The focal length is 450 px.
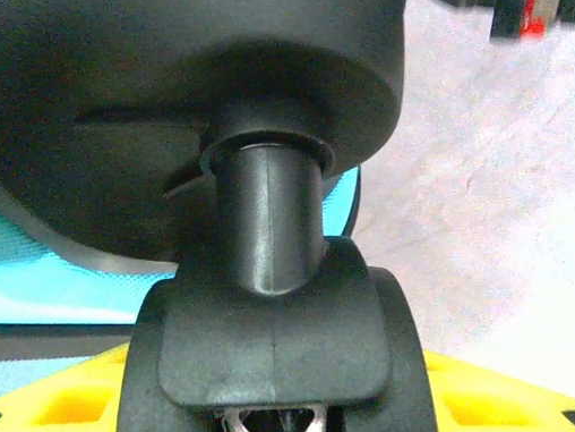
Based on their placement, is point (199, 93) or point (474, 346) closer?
point (199, 93)

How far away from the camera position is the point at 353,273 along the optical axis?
0.07 meters

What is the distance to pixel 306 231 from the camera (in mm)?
63

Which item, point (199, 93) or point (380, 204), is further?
point (380, 204)

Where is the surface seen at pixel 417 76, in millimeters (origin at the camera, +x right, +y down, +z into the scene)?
(92, -99, 314)

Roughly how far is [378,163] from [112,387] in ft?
0.79

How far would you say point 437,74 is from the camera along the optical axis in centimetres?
31.6

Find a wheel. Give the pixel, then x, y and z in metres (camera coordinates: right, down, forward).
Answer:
[274,339], at (-0.002, 0.016, 0.058)

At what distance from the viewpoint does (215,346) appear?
57 millimetres

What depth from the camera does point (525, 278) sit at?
270 mm

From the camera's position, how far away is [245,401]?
0.05m

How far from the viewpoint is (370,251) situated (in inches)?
10.45

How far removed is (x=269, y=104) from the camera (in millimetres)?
62

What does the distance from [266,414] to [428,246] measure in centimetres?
22.5

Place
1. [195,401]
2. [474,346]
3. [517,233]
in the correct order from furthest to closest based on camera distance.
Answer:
1. [517,233]
2. [474,346]
3. [195,401]

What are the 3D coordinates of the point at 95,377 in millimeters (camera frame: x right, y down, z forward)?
(-31, 26, 72)

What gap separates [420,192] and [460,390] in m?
0.22

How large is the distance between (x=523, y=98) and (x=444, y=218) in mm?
119
